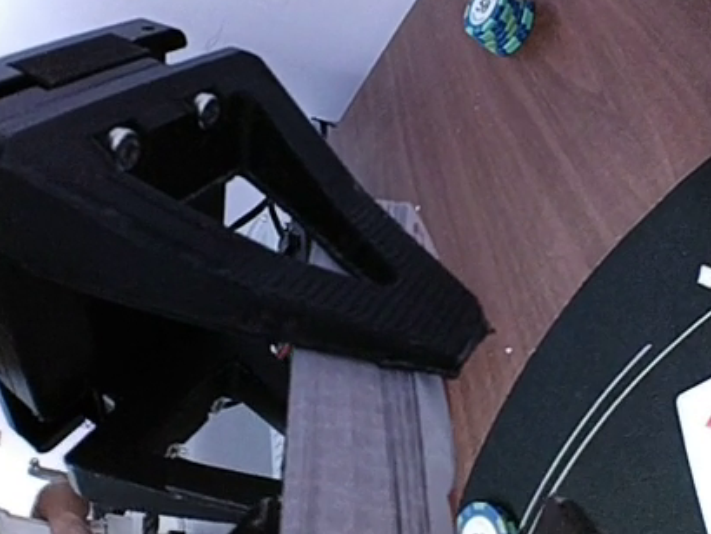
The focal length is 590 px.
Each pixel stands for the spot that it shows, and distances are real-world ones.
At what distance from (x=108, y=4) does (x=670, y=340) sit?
562 mm

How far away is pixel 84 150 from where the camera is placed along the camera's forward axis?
84 mm

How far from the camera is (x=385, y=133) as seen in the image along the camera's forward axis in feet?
1.540

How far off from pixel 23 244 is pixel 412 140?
36.3 cm

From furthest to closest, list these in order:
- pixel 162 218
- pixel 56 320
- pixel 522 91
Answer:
pixel 522 91
pixel 56 320
pixel 162 218

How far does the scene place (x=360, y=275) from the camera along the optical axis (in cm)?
10.2

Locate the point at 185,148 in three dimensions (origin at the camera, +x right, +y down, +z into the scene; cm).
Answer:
(-3.1, -2.1, 10.4)

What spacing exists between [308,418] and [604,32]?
0.262 meters

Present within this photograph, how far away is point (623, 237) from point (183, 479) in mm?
193

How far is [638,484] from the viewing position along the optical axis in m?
0.193

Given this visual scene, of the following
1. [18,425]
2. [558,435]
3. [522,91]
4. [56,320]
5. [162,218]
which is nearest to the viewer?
[162,218]

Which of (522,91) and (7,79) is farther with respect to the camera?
(522,91)

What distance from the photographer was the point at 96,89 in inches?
3.75

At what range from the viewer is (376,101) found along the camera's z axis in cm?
49.7

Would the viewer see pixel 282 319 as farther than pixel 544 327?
No

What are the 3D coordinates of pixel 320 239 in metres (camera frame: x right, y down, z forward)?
(-0.006, -0.005, 0.109)

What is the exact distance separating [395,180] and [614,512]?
0.293m

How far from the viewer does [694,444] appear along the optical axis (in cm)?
17.5

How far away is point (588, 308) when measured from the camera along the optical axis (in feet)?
0.776

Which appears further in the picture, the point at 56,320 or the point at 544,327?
the point at 544,327

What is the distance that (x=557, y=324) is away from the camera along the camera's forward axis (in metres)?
0.251

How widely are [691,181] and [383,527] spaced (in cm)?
19.2

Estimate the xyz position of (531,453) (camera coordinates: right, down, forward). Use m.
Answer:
(0.077, 0.084, 0.248)
